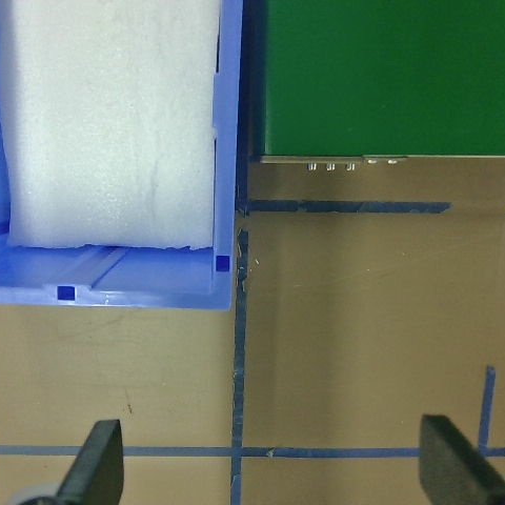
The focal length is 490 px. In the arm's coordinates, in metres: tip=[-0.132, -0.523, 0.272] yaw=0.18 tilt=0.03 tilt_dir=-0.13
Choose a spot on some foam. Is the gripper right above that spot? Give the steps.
Foam: pixel (105, 79)
Going straight down, the gripper lands at: (236, 280)
Error right in the picture ~ -0.099 m
Error up in the picture ~ 0.167 m
Picture right, in the arm's axes = (cos(yaw), sin(yaw)) = (cos(0.18), sin(0.18)) = (0.984, 0.179)
Picture up, in the arm's axes = (-sin(yaw), cos(yaw)) = (-0.179, 0.984)
Move = error right * picture right + error up * picture up = -0.099 * (0.984, 0.179) + 0.167 * (-0.179, 0.984) = (-0.127, 0.147) m
Target = tip + move = (-0.132, -0.523) + (-0.127, 0.147) = (-0.259, -0.376) m
Length of the move = sqrt((-0.127)**2 + 0.147**2) = 0.194 m
Lined up (within 0.02 m)? 0.194 >= 0.02, so no
